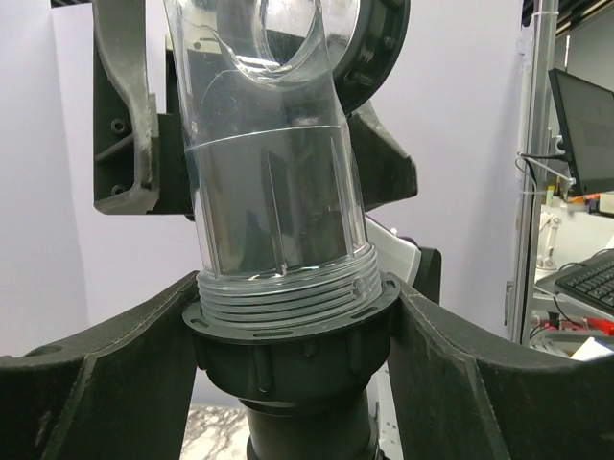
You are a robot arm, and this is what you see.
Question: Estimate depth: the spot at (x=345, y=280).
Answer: 10.1 centimetres.

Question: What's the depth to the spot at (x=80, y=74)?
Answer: 85.0 centimetres.

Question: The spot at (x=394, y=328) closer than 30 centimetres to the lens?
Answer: Yes.

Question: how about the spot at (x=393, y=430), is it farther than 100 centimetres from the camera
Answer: No.

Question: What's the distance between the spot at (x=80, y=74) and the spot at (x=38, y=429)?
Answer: 100.8 centimetres.

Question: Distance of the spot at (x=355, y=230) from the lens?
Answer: 10.8 centimetres.

